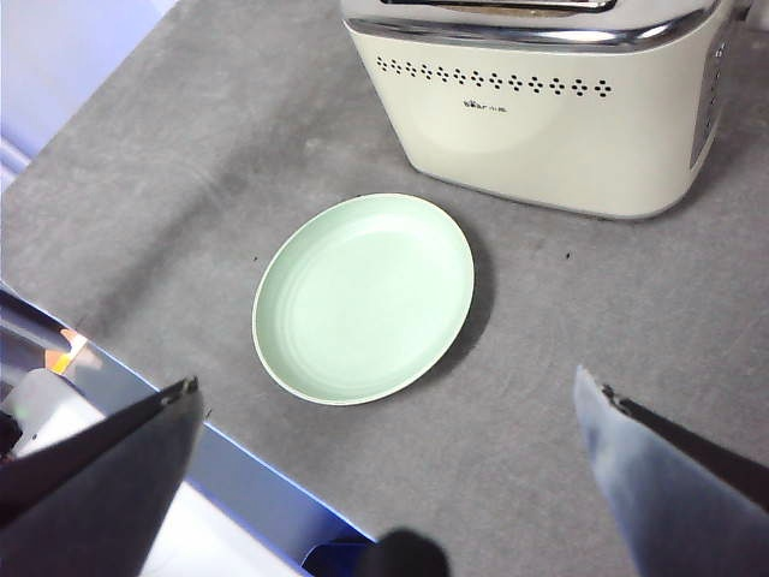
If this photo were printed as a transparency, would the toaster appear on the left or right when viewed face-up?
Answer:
right
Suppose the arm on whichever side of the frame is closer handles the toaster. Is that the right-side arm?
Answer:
yes
